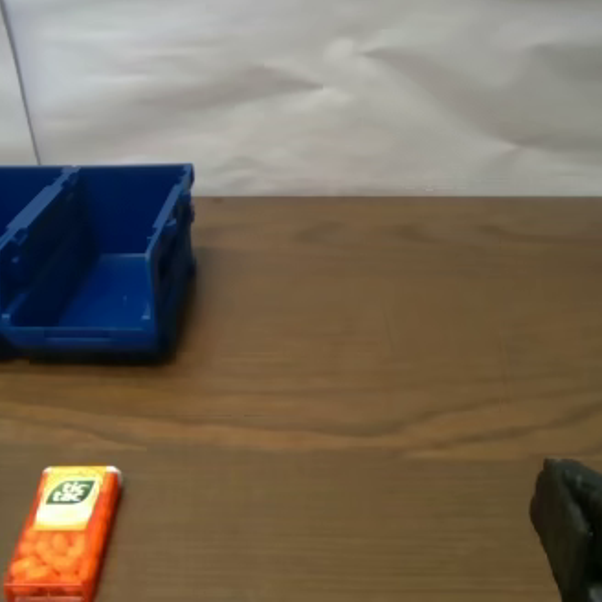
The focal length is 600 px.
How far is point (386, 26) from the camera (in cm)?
51.0
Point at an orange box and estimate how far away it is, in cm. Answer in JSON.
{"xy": [54, 568], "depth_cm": 24.8}
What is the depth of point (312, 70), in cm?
53.3
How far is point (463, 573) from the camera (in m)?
0.26
